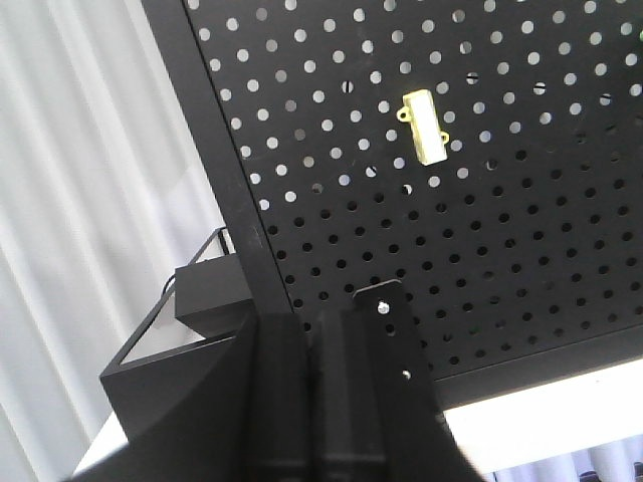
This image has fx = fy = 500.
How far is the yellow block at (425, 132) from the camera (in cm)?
25.7
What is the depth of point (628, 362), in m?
0.30
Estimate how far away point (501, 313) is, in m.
0.29
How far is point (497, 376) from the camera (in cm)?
30.4
